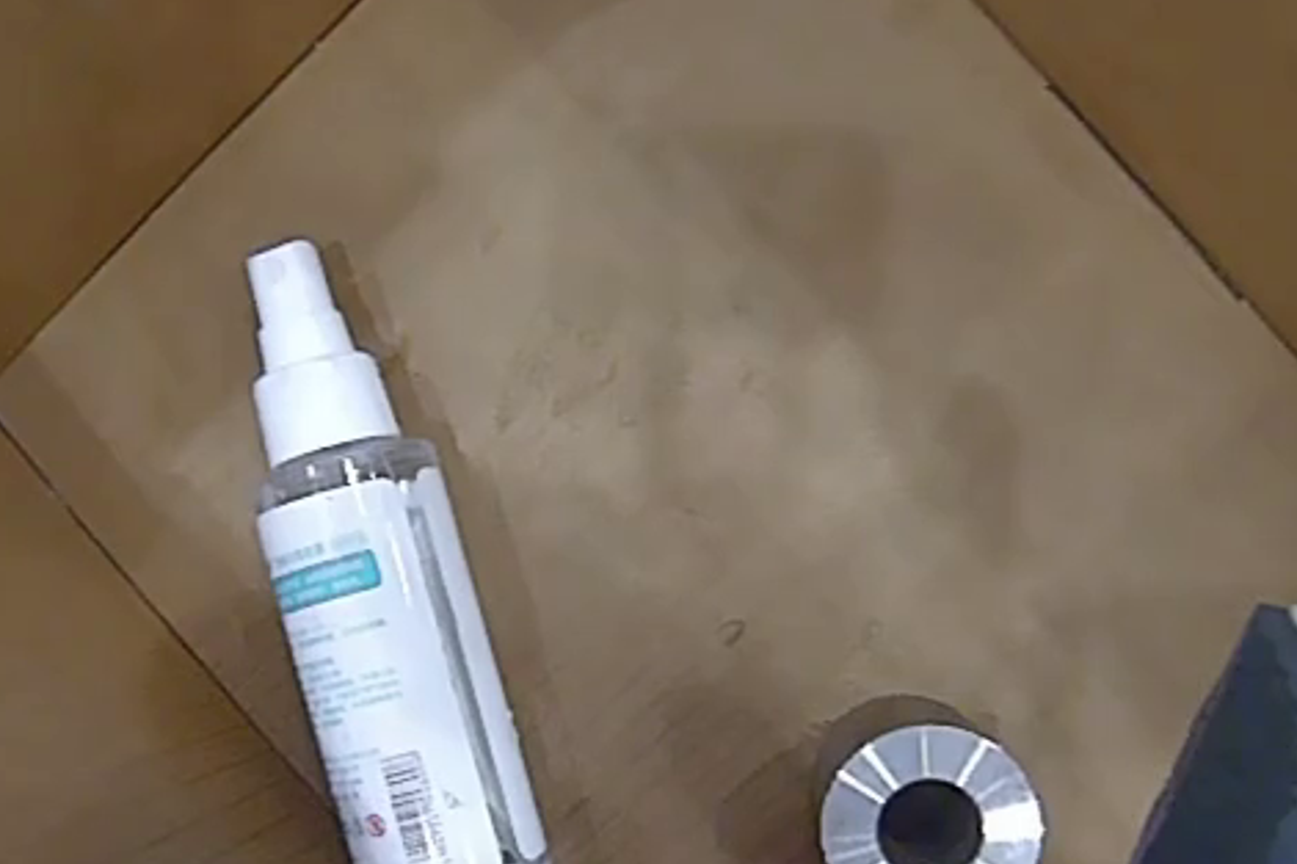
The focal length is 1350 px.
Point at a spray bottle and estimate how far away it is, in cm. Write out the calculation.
Pixel: (382, 616)
Edge pixels: (278, 608), (461, 556)
Span in the image = √((461 − 278)² + (608 − 556)²) = 190 px
Physical span ≈ 3.7 cm
Depth = focal length × physical span / span in the image = 1350 × 3.7 / 190 = 26.3 cm
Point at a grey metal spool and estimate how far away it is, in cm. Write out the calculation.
Pixel: (934, 829)
Edge pixels: (820, 828), (1044, 828)
Span in the image = 1044 − 820 = 224 px
Physical span ≈ 3.9 cm
Depth = focal length × physical span / span in the image = 1350 × 3.9 / 224 = 23.5 cm
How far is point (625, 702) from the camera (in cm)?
29.0
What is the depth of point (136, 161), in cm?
28.0
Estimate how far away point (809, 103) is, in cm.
28.0
